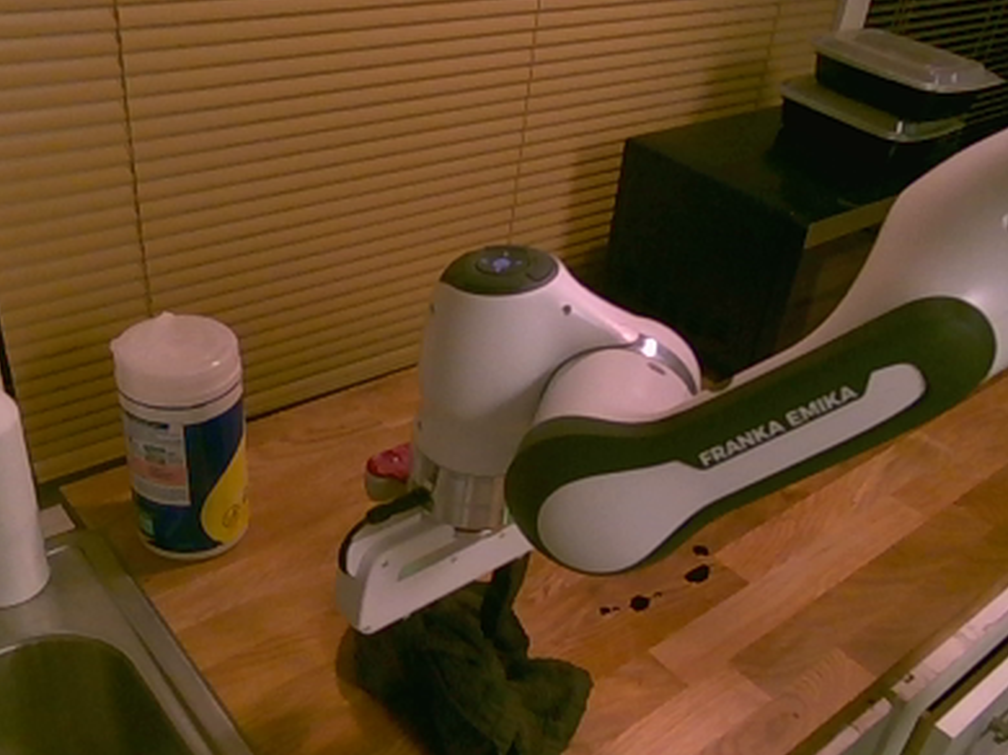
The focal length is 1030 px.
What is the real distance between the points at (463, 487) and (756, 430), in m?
0.21
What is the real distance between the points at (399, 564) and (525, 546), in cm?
12.7
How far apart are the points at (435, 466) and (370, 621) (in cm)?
11.8
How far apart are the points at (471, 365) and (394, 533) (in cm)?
13.3
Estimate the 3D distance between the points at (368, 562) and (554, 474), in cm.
17.9
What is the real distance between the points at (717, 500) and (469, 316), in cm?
17.6
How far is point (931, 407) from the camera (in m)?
0.49
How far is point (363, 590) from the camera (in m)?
0.68
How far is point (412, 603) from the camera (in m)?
0.71
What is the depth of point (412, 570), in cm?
69.5
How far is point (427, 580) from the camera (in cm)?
70.9
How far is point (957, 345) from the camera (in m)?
0.48
